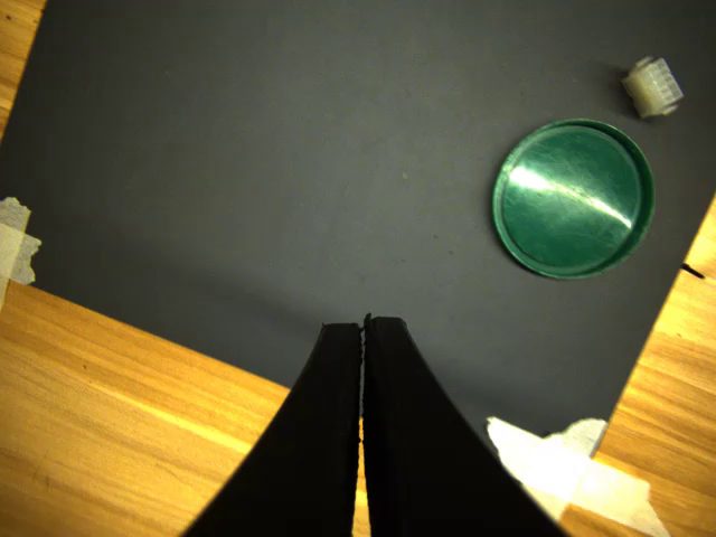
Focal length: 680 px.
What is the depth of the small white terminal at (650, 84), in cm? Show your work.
Physical span ≈ 3.0 cm
Opposite edges: (638, 62), (666, 114)
Span in the image = sqrt((666 - 638)^2 + (114 - 62)^2) = 59 px
Depth = focal length * physical span / span in the image = 680 * 3.0 / 59 = 34.6 cm
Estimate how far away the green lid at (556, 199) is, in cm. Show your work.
Physical span ≈ 7.9 cm
Opposite edges: (492, 199), (653, 199)
Span in the image = 653 - 492 = 161 px
Depth = focal length * physical span / span in the image = 680 * 7.9 / 161 = 33.4 cm
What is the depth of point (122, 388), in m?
0.390
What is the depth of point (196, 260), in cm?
37.1
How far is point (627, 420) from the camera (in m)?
0.372
